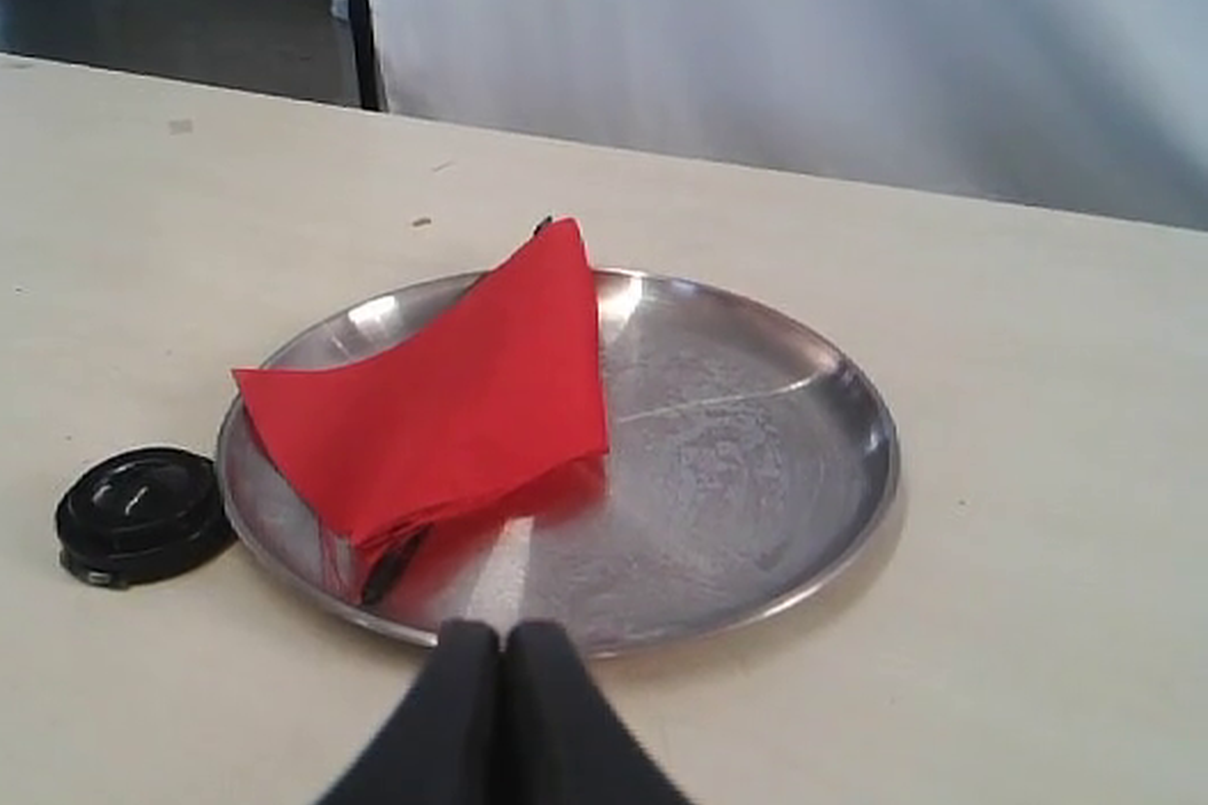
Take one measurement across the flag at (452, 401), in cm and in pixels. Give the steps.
Actual span ≈ 14.7 cm
Edges: (286, 481), (599, 332)
Span in pixels = √((599 - 286)² + (481 - 332)²) = 347 px
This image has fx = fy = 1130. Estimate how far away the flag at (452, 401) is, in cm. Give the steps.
Depth = focal length × actual span / span in pixels = 1130 × 14.7 / 347 = 47.9 cm
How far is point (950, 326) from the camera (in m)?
0.530
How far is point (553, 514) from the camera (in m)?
0.422
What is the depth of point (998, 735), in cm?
33.3
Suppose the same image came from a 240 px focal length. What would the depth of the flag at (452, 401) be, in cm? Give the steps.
Depth = focal length × actual span / span in pixels = 240 × 14.7 / 347 = 10.2 cm
